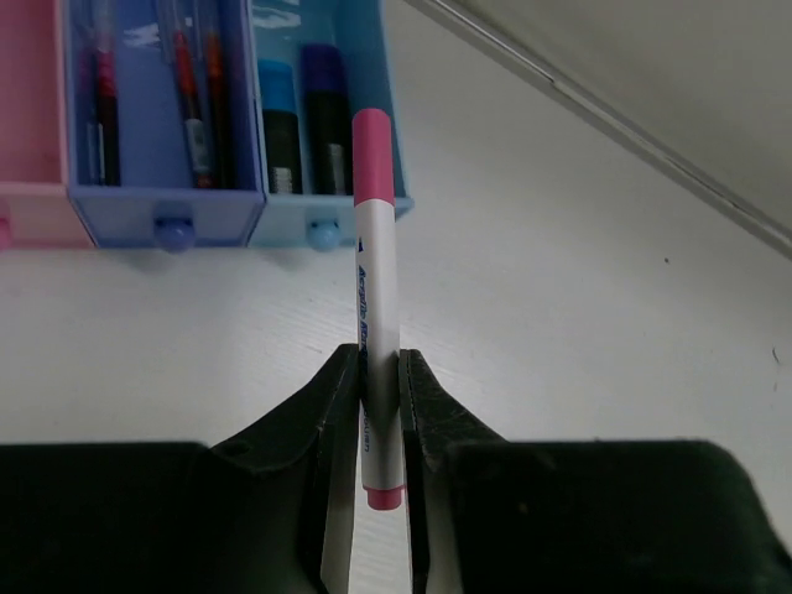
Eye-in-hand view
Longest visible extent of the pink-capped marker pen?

Around 0.121 m.

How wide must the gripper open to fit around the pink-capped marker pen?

Around 0.012 m.

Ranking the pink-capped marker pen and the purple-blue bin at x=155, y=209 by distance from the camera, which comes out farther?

The purple-blue bin.

